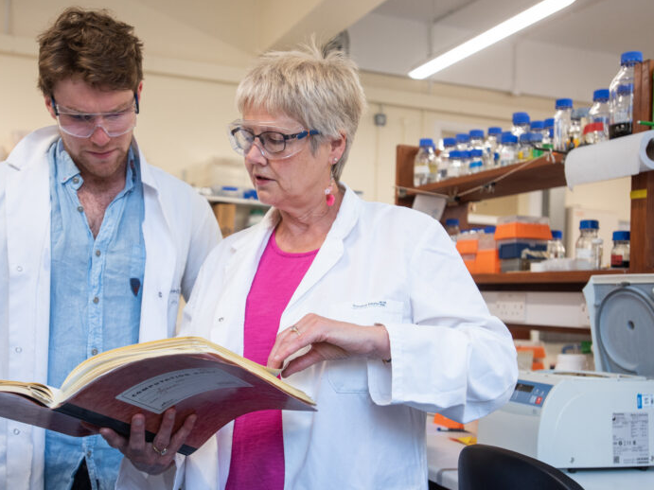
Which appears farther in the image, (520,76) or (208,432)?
(520,76)

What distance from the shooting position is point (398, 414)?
1.25 m

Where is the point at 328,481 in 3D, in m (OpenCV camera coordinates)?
(0.00, 0.41, 1.18)

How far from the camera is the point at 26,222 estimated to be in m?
1.37

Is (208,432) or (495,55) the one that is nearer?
(208,432)

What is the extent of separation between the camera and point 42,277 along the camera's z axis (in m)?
1.34

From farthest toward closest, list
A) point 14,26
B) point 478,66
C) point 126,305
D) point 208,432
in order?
point 478,66 > point 14,26 > point 126,305 > point 208,432

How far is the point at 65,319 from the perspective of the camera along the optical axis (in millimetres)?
1381

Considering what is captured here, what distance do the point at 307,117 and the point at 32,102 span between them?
14.6 feet

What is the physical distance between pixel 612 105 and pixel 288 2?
3695 mm

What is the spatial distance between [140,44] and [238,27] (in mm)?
4696

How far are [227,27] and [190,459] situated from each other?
5.14 m

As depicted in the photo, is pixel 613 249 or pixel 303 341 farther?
pixel 613 249

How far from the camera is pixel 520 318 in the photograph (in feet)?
9.44

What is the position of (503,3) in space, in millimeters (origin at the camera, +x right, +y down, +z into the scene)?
(1573, -2160, 6205)

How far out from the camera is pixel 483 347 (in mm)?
1151

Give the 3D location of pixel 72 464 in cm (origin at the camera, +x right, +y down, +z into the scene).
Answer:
(-52, 45, 135)

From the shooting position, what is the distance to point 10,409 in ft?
3.36

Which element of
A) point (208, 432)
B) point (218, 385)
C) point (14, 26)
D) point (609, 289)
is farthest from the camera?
point (14, 26)

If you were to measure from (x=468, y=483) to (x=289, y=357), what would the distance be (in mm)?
563

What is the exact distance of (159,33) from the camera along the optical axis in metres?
5.58

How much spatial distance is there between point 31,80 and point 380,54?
3095 mm

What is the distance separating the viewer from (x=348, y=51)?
6156 mm
